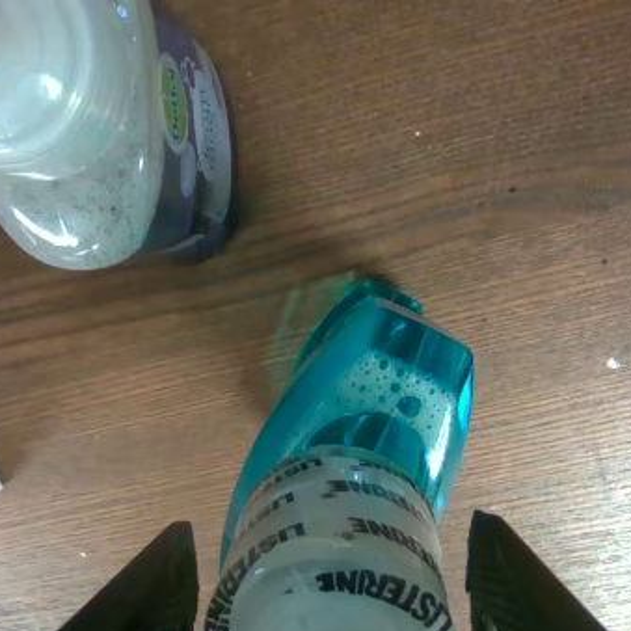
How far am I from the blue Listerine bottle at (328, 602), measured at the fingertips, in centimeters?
2.7 centimeters

